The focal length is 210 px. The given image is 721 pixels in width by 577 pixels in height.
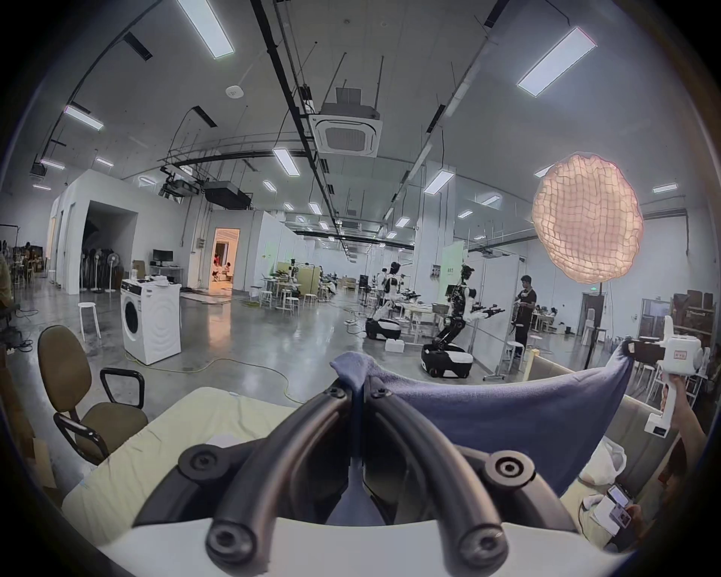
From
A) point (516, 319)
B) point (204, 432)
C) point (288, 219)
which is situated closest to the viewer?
point (204, 432)

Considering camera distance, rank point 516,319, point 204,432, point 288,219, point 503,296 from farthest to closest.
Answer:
point 288,219
point 516,319
point 503,296
point 204,432

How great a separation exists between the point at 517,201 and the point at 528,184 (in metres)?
1.312

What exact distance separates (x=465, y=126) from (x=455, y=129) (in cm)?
28.9

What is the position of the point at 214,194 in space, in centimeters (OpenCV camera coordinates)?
(-446.6, -290.2, 508.7)

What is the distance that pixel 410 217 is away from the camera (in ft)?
23.599

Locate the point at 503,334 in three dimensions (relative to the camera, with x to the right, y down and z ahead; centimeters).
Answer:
(202.5, 64.9, 255.8)

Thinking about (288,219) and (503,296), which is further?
(288,219)

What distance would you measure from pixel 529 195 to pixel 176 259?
12.470m

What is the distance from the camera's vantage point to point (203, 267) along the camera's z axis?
6010 millimetres

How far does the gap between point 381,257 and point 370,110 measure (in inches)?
227.43

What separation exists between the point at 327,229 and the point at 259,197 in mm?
2883

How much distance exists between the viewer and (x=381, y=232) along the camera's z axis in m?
8.189

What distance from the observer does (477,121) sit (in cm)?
337.6

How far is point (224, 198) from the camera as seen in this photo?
543.6 cm

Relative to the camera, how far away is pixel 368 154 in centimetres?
311.2

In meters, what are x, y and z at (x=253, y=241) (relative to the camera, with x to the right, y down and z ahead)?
(-3.562, -1.591, 6.372)

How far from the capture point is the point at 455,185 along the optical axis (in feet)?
19.536

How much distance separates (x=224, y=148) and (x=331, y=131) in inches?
208.84

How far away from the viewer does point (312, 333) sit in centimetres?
397.8

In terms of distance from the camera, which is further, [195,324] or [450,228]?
[450,228]

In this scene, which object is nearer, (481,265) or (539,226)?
(539,226)

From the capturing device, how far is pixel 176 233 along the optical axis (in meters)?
5.226
